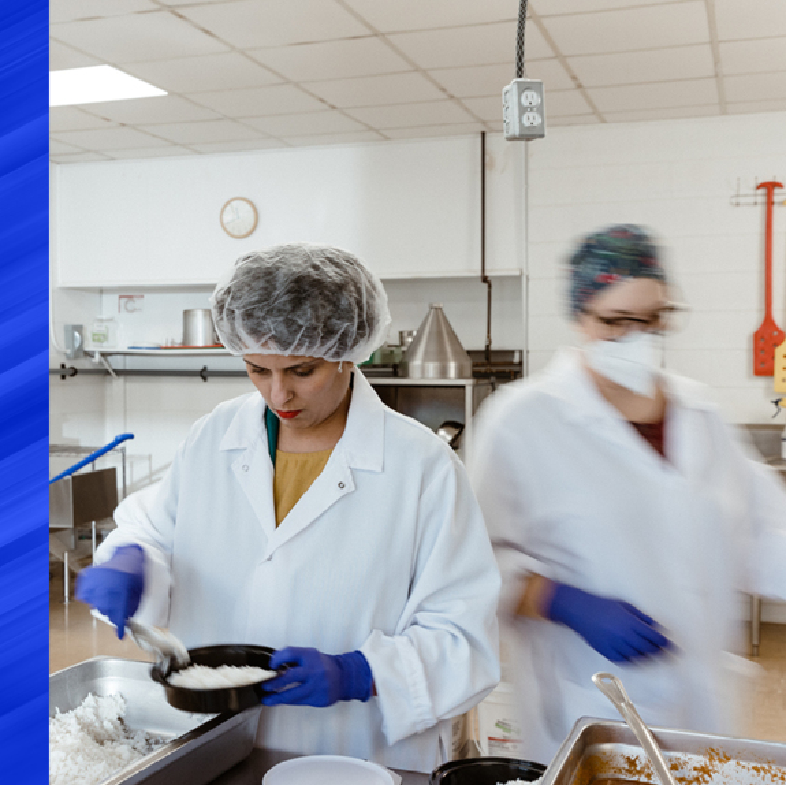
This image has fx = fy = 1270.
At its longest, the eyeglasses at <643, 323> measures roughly 0.18 metres.
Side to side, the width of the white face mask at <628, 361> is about 0.14 metres.
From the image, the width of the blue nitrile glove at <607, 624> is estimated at 0.09 metres.
